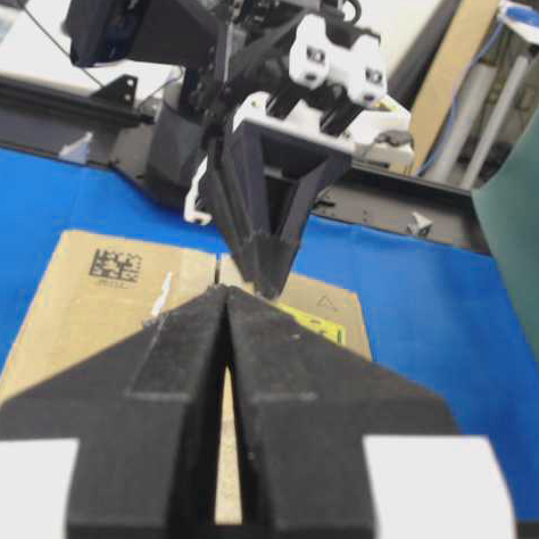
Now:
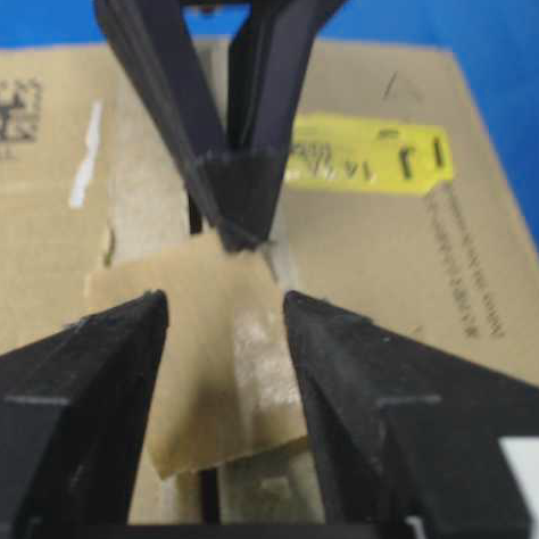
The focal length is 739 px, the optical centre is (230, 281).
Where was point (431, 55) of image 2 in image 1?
[346, 292]
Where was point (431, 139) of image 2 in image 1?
[337, 330]
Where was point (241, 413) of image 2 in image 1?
[224, 412]
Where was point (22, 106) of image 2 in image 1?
[130, 265]
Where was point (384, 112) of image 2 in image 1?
[316, 312]
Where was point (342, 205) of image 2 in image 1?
hidden
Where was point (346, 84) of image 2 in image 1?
[298, 295]
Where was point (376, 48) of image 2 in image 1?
[318, 282]
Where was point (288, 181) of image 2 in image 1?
hidden
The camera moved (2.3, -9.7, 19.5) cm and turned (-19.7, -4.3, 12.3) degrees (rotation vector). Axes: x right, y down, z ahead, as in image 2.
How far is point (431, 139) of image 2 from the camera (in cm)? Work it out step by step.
Match in image 1: (337, 330)
Lens distortion: small
With the camera's turn undone = (337, 330) rotated by (19.7, 4.3, -12.3) degrees = (380, 39)
Shift in y = 39 - 139 = -100 px
Pixels from centre = 39 - 281 = -242 px
Depth = (focal length * move down - pixels from centre * move ahead) / shift = (739 * (-9.7) - (-242) * 19.5) / (-100) = (-7168.3 - (-4719)) / (-100) = -2449.3 / (-100) = 24.5 cm
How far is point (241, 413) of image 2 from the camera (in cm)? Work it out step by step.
Match in image 1: (224, 412)
Lens distortion: small
With the camera's turn undone = (224, 412) rotated by (19.7, 4.3, -12.3) degrees = (280, 149)
Shift in y = 149 - 413 = -264 px
Pixels from centre = 149 - 281 = -132 px
Depth = (focal length * move down - pixels from centre * move ahead) / shift = (739 * (-9.7) - (-132) * 19.5) / (-264) = (-7168.3 - (-2574)) / (-264) = -4594.3 / (-264) = 17.4 cm
